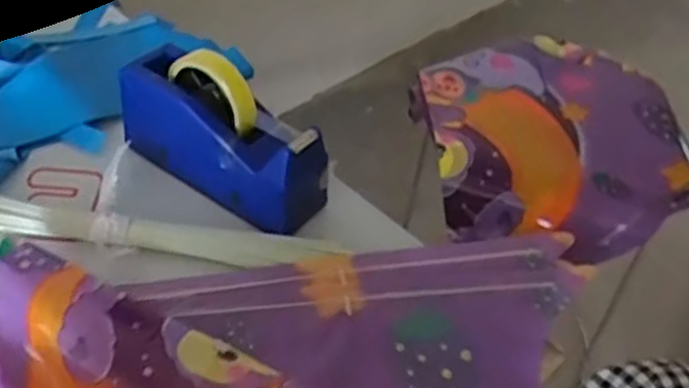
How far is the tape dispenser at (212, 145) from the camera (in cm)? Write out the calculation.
Endpoints: (120, 80), (326, 201)
Real span ≈ 21.7 cm
Span in pixels = √((326 - 120)² + (201 - 80)²) = 239 px
Focal length ≈ 730 px
Distance = focal length × real span / span in pixels = 730 × 21.7 / 239 = 66.3 cm
